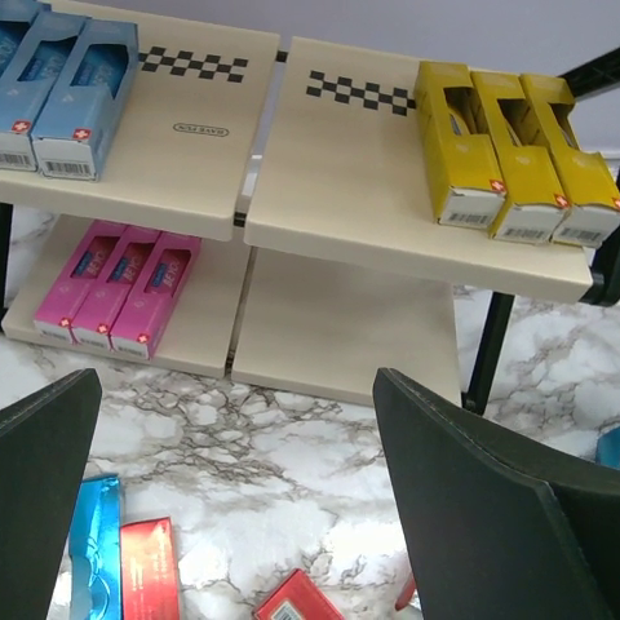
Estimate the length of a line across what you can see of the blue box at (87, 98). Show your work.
Real span ~ 4.9 cm
Edge pixels: (55, 87), (121, 110)
Span in pixels = sqrt((121 - 55)**2 + (110 - 87)**2) = 70 px
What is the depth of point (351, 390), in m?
0.497
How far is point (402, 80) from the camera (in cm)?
43.9
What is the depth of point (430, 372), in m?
0.513
